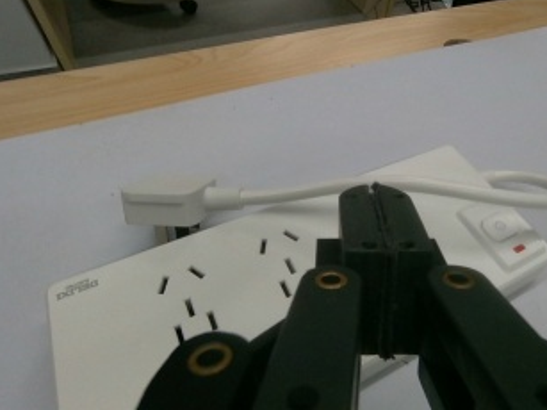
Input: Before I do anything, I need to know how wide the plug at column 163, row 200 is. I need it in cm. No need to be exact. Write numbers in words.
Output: two centimetres
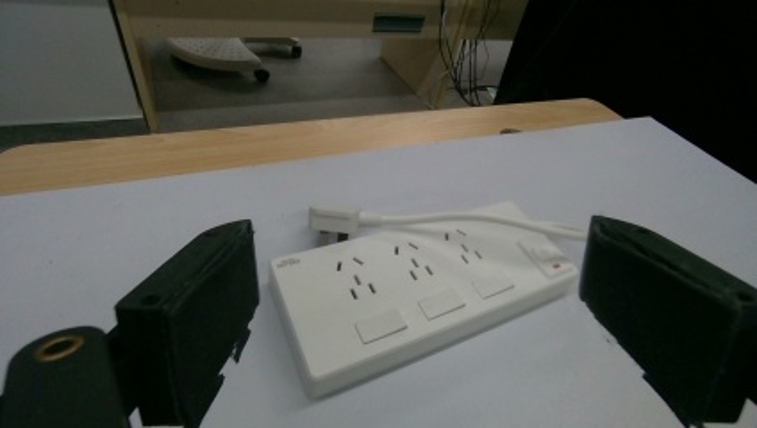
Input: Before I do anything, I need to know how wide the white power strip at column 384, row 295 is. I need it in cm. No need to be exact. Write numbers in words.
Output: nine centimetres
